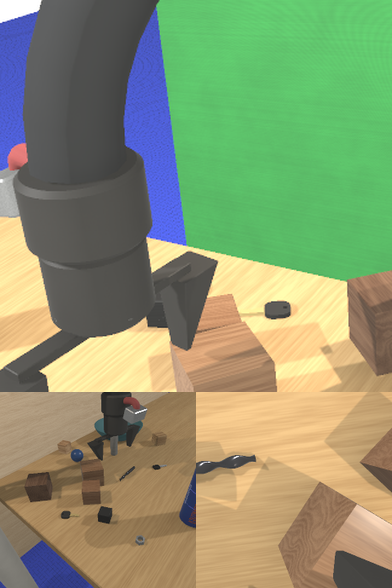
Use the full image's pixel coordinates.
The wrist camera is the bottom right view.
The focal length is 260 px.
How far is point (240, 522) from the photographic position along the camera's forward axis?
0.559 ft

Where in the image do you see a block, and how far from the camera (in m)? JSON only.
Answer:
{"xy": [352, 534], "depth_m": 0.130}

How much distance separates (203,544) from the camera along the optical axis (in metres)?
0.168

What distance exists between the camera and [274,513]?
6.87 inches

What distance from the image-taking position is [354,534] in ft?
0.428

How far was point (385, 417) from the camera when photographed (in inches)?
6.95

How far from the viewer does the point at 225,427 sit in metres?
0.154
